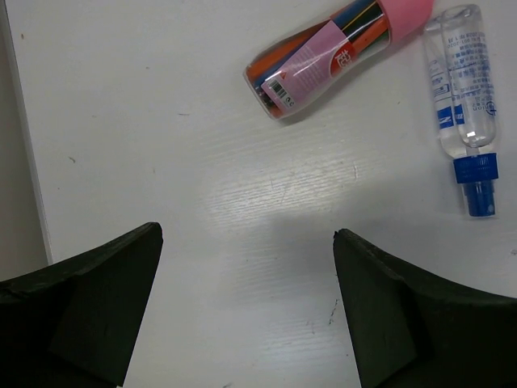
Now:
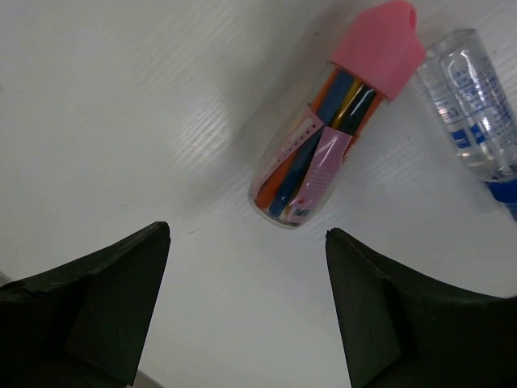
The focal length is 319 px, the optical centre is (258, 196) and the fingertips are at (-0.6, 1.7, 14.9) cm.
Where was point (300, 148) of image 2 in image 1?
[306, 30]
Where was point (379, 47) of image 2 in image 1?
out of view
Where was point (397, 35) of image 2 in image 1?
out of view
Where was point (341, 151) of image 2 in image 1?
[333, 46]
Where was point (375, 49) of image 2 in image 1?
out of view
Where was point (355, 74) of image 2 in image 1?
out of view
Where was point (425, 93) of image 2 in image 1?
[425, 66]
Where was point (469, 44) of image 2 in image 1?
[472, 24]
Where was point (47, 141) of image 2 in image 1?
out of view
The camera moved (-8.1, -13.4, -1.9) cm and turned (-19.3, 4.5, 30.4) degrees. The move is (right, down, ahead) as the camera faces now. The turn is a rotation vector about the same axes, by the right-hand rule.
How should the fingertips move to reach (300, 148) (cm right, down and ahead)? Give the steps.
Match in image 1: (306, 30)
Lens distortion: small
Without the rotation = (306, 30) rotated by (19.3, -4.5, -30.4) degrees = (141, -134)
Shift in y = -134 - 148 = -282 px
Pixels from centre = -134 - 196 = -330 px
Depth = (focal length * move down - pixels from centre * move ahead) / shift = (319 * (-13.4) - (-330) * (-1.9)) / (-282) = (-4274.6 - 627) / (-282) = -4901.6 / (-282) = 17.4 cm
Right of the camera = (x - centre x) * depth / focal length = (300 - 258) * 17.4 / 319 = 2.3 cm
Down from the camera = (y - centre y) * depth / focal length = (148 - 196) * 17.4 / 319 = -2.6 cm
Offset = (right, down, depth) - fingertips = (2.3, -2.6, 17.4) - (-0.6, 1.7, 14.9) = (2.9, -4.3, 2.5) cm
Between the fingers? no
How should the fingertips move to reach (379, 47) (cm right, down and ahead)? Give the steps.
Match in image 1: out of view, so can't triangulate
Depth ~ 15.5 cm
Right of the camera ~ 5.9 cm
Down from the camera ~ -7.4 cm
Offset = (right, down, depth) - fingertips = (5.9, -7.4, 15.5) - (-0.6, 1.7, 14.9) = (6.5, -9.1, 0.6) cm
Between the fingers? no
